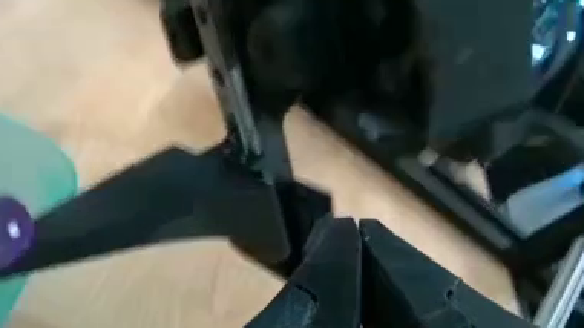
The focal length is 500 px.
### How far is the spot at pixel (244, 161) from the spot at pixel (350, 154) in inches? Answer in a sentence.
The spot at pixel (244, 161) and the spot at pixel (350, 154) are 12 in apart.

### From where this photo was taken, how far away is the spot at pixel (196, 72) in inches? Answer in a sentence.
The distance between the camera and the spot at pixel (196, 72) comes out to 15 in.

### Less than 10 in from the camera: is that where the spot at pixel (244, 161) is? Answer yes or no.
Yes

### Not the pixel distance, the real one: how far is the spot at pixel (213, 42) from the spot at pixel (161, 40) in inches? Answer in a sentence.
Taking depth into account, the spot at pixel (213, 42) and the spot at pixel (161, 40) are 10 in apart.

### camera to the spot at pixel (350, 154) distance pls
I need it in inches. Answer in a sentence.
The photo places the spot at pixel (350, 154) at a depth of 19 in.

